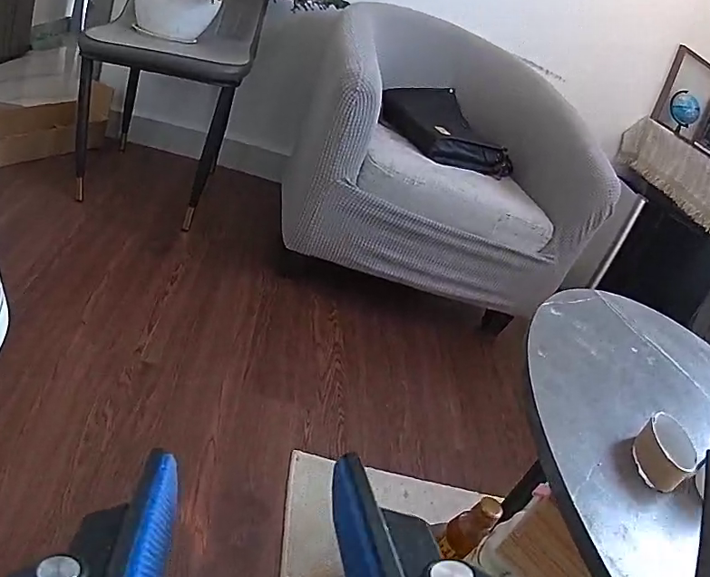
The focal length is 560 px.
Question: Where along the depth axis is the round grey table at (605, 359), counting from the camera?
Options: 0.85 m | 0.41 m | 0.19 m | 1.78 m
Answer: 0.41 m

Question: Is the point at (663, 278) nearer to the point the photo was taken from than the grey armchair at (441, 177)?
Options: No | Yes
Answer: No

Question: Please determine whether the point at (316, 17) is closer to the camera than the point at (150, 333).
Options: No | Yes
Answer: No

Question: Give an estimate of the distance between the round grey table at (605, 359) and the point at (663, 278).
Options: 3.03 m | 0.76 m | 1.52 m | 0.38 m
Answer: 1.52 m

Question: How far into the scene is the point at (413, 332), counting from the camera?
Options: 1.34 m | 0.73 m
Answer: 1.34 m

